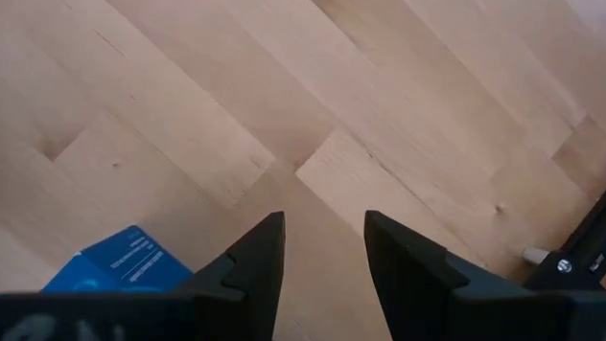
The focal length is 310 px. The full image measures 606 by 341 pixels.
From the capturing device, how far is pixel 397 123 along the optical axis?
0.213 m

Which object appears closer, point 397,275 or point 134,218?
point 397,275

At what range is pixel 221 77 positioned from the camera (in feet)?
0.648

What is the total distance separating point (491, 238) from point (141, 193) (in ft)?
0.786

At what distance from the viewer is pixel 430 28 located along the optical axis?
215mm

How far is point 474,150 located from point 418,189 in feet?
0.163

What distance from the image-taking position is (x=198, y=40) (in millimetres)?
196

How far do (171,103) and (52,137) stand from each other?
0.240 feet

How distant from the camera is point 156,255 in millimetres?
178

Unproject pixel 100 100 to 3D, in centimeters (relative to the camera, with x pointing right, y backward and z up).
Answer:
(-12.4, -18.9, 4.3)

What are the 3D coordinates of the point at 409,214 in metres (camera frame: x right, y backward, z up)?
(0.073, -0.214, -0.030)

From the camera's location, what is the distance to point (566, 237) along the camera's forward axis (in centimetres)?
23.0

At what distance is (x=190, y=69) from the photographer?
195mm

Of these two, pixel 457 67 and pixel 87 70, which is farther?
pixel 457 67

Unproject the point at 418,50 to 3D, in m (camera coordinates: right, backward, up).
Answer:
(0.079, -0.214, 0.083)

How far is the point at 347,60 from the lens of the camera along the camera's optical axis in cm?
20.8

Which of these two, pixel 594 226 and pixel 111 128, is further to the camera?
pixel 594 226

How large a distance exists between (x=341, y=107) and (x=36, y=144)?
189 millimetres

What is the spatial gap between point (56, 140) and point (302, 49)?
162 mm

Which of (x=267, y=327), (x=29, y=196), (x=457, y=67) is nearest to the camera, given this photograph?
(x=267, y=327)

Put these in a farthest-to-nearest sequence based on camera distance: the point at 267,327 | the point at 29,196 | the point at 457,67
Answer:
1. the point at 457,67
2. the point at 29,196
3. the point at 267,327

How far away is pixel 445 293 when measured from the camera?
0.200 ft

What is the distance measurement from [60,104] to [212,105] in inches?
3.55
